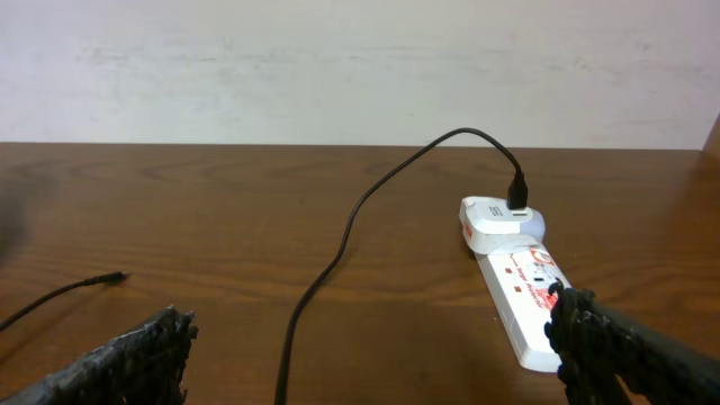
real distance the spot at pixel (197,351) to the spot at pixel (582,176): 21.1 inches
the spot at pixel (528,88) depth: 22.1 inches
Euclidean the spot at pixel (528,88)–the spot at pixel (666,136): 10.0 inches
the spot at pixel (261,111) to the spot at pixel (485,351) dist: 18.7 inches
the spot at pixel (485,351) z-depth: 10.9 inches
